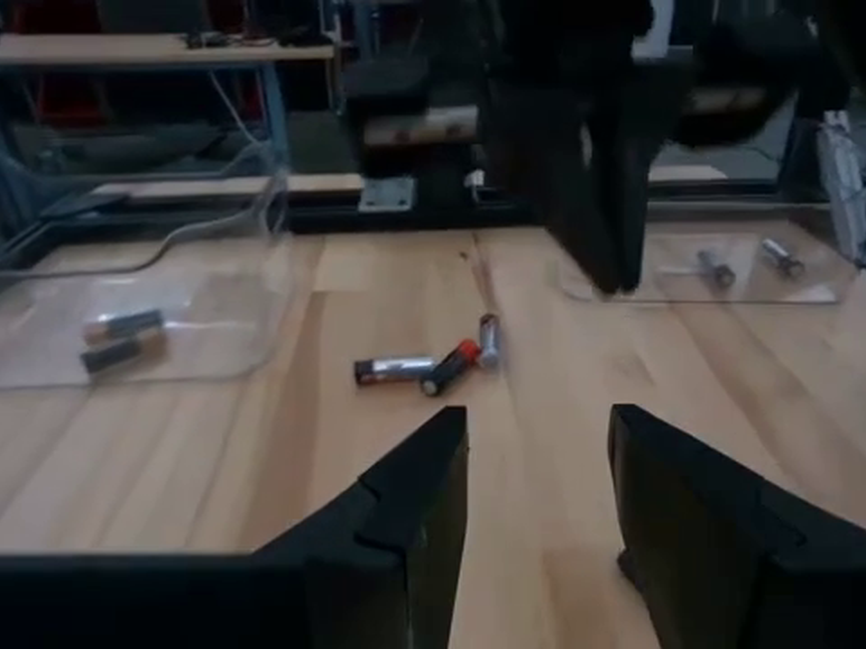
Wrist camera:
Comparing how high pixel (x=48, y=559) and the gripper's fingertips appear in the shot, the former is lower.
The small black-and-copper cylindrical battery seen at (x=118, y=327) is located 0.38 metres from the end effector's fingertips.
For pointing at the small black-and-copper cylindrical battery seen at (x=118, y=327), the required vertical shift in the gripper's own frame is down.
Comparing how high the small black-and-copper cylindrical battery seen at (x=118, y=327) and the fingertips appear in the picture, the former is higher.
